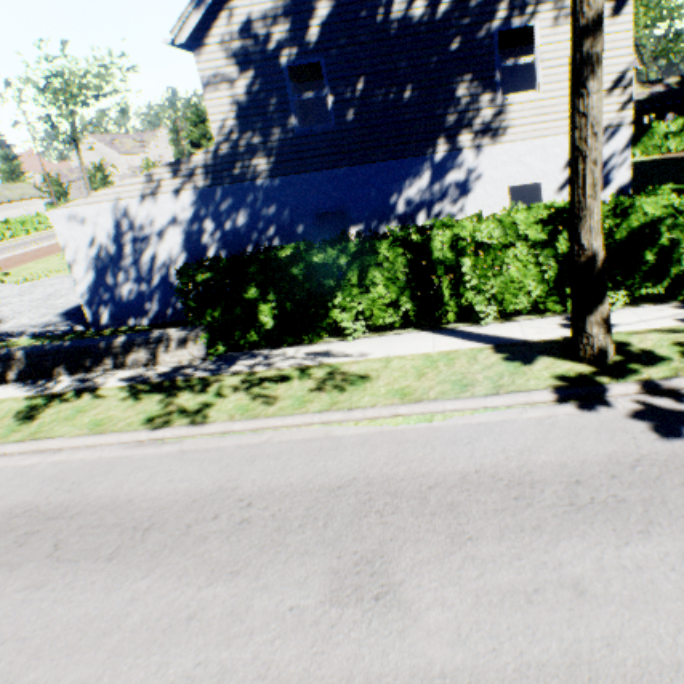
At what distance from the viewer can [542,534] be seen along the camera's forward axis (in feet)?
17.0

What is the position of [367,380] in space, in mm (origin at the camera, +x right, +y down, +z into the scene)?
(488, 670, 9069)

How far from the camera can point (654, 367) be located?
24.7 ft

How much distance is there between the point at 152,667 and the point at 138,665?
15 cm

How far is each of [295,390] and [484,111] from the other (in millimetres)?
8104

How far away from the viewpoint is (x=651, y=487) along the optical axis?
213 inches

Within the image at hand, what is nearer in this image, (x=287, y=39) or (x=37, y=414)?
(x=37, y=414)

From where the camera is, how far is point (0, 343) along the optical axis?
16.3 meters

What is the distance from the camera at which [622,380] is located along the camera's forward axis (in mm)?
7388

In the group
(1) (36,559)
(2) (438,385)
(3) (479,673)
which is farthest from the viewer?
(2) (438,385)

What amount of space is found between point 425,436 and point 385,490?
1.24 meters

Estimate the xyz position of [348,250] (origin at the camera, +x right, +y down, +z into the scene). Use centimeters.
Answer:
(17, -192, 1073)

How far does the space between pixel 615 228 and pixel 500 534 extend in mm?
7001

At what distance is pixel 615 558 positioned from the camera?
4.70m

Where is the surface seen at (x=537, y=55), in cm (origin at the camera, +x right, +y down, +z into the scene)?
(454, -665, 1120)

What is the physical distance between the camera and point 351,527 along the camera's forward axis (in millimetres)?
5880

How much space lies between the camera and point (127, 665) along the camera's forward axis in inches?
193

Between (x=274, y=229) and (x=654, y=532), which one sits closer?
(x=654, y=532)

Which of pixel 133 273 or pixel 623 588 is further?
pixel 133 273

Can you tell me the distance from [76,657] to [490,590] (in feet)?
12.6

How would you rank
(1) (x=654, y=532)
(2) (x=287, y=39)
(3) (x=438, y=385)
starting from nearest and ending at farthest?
1. (1) (x=654, y=532)
2. (3) (x=438, y=385)
3. (2) (x=287, y=39)

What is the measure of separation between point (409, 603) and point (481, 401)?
11.7 feet

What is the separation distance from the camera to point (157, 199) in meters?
14.0
